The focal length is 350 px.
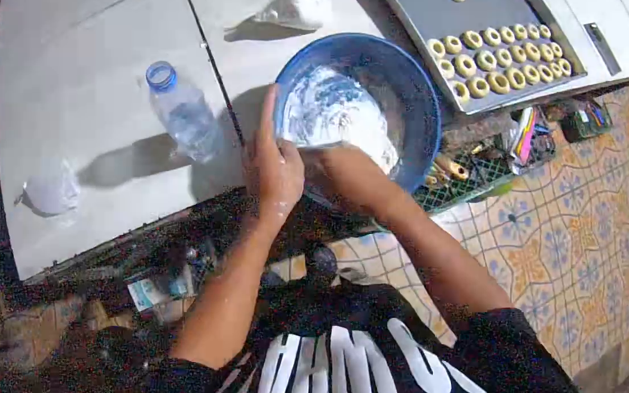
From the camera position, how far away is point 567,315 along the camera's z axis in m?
1.528

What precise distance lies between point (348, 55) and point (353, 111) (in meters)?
0.093

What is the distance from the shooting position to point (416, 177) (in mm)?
578

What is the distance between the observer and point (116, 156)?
1.799 feet

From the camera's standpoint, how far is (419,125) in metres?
0.569

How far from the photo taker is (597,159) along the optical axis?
1647mm

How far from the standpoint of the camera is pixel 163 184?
0.539m

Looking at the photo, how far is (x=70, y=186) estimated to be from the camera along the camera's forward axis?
493mm

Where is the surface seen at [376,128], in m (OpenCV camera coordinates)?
(0.103, -0.112, 0.562)

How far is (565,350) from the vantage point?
60.06 inches

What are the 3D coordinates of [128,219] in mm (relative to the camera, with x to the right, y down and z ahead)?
(-311, 32, 527)

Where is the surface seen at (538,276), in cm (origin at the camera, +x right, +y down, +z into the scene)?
(120.5, 37.3, 154.6)

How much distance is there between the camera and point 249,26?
23.13 inches
